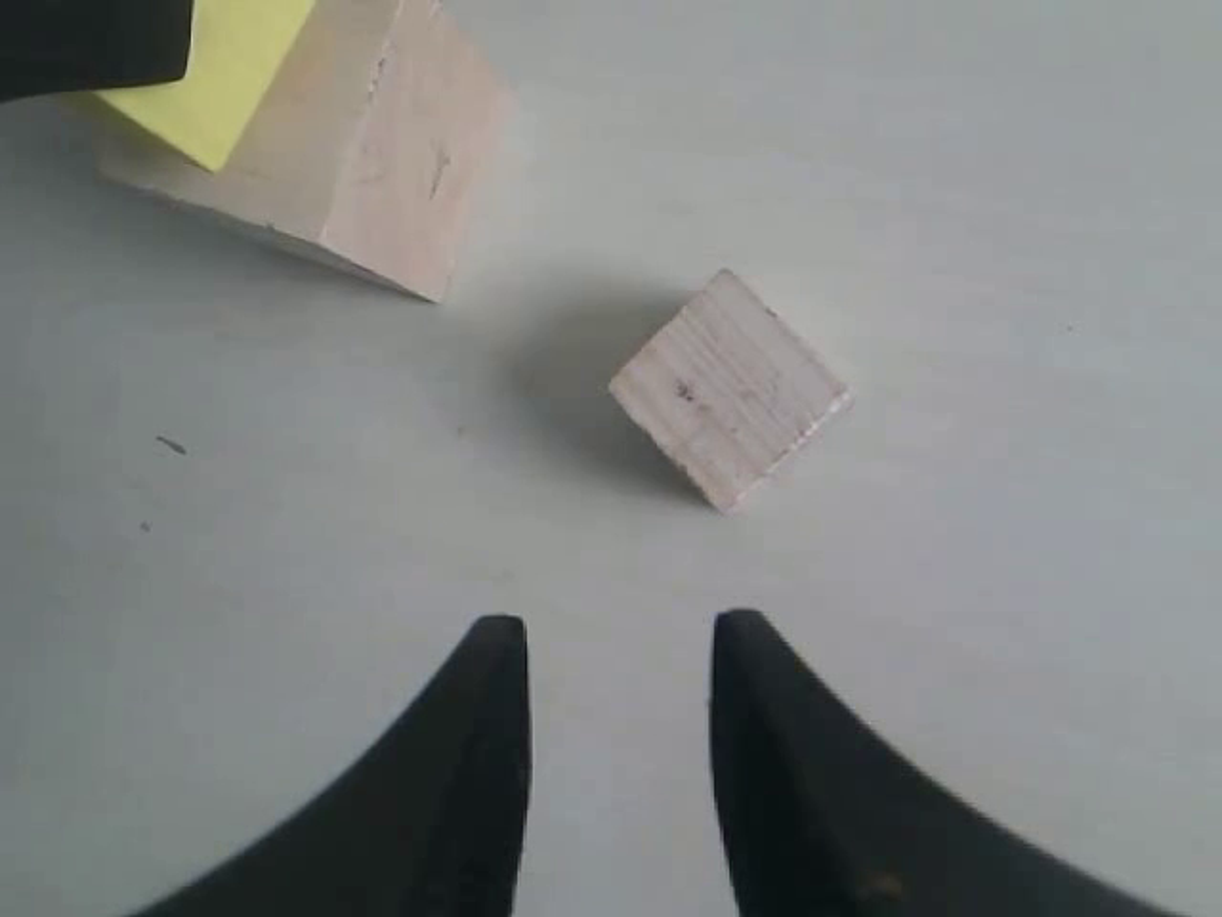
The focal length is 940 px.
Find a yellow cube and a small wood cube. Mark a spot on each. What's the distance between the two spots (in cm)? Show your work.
Yellow cube: at (243, 39), depth ≈ 24.7 cm
Small wood cube: at (728, 390), depth ≈ 26.3 cm
Offset in the image plane ≈ 15.7 cm
Depth offset = 26.3 - 24.7 = 1.6 cm
Straight-line distance = sqrt(offset in the image plane^2 + depth offset^2) = sqrt(15.7^2 + 1.6^2) = 15.8 cm
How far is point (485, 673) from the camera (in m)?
0.099
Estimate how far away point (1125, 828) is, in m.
0.277
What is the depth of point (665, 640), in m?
0.312
